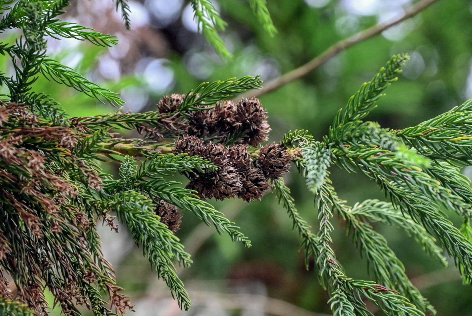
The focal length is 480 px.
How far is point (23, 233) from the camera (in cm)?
27.7
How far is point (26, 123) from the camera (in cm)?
27.3
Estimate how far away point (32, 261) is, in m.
0.277
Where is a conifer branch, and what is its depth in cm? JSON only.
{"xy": [149, 238], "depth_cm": 27.2}
